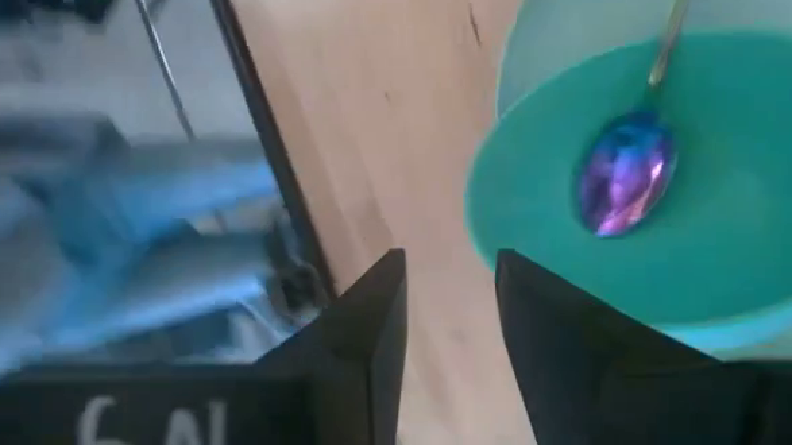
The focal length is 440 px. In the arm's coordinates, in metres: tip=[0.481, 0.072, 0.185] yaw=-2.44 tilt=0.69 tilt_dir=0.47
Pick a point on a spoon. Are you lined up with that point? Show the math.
Spoon: pixel (629, 167)
Going straight down, the gripper lands at: (630, 182)
Error right in the image ~ 0.005 m
Error up in the image ~ 0.013 m
Image right, in the arm's axes = (cos(yaw), sin(yaw)) = (cos(-2.44), sin(-2.44)) = (-0.764, -0.645)
Image up, in the arm's axes = (-sin(yaw), cos(yaw)) = (0.645, -0.764)
Move = error right * image right + error up * image up = 0.005 * (-0.764, -0.645) + 0.013 * (0.645, -0.764) = (0.005, -0.013) m
New position = tip + move = (0.481, 0.072) + (0.005, -0.013) = (0.486, 0.059) m
Distance to move = sqrt(0.005**2 + (-0.013)**2) = 0.014 m
Lined up (within 0.02 m)? 0.014 < 0.02, so yes
